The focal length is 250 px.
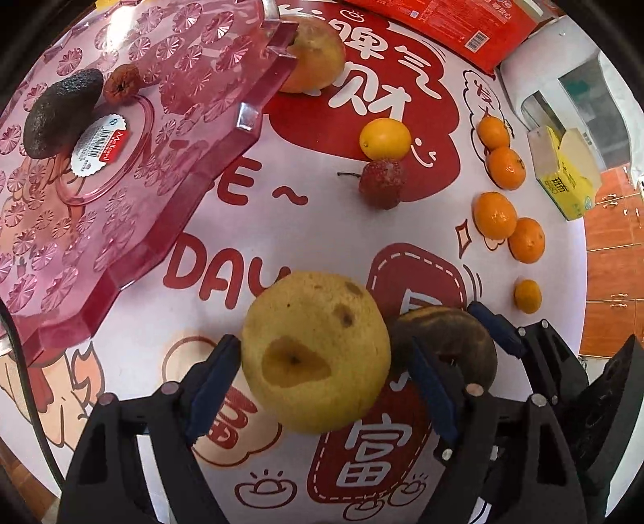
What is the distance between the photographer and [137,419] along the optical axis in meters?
0.055

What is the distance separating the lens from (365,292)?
9.8 cm

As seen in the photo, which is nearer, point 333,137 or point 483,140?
point 333,137

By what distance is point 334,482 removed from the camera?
13.6cm

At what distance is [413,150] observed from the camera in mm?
170

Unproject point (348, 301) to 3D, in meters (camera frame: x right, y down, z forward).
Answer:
(0.010, 0.010, 0.090)

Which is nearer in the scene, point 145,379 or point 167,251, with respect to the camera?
point 167,251

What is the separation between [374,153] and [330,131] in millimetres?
37

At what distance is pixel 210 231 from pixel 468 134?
25.7cm

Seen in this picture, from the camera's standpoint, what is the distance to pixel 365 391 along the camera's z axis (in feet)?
0.284

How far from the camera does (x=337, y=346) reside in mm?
84

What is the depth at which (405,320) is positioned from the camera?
133 mm

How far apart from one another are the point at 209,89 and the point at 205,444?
21.5 cm

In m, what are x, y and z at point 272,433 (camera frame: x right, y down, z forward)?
(-0.030, 0.100, 0.129)

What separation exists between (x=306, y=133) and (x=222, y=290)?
11.4cm

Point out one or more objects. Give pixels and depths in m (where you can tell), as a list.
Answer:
- small yellow citrus (385, 138): 0.134 m
- table (281, 225): 0.140 m
- pink tray (133, 169): 0.114 m
- lychee-like red fruit (380, 184): 0.131 m
- dried red fruit (122, 82)
- avocado (60, 113)

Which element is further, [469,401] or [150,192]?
[150,192]

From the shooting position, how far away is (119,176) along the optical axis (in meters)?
0.111
